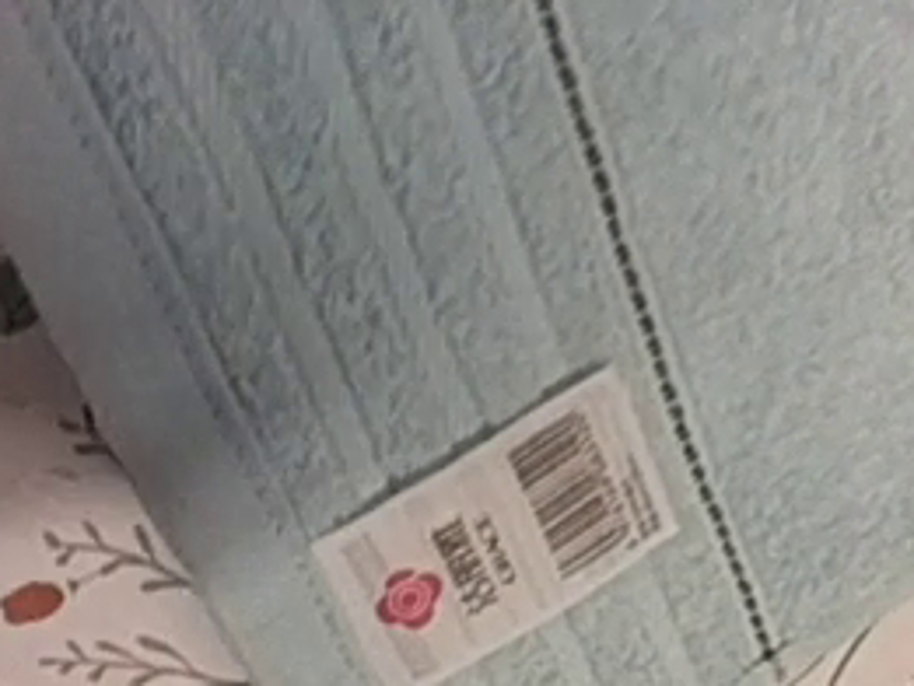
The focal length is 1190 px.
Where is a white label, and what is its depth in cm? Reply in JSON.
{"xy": [499, 540], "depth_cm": 16.7}
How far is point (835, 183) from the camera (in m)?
0.184
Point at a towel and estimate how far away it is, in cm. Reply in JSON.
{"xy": [600, 197], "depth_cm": 16.7}
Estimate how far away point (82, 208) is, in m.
0.139
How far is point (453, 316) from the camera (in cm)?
16.0
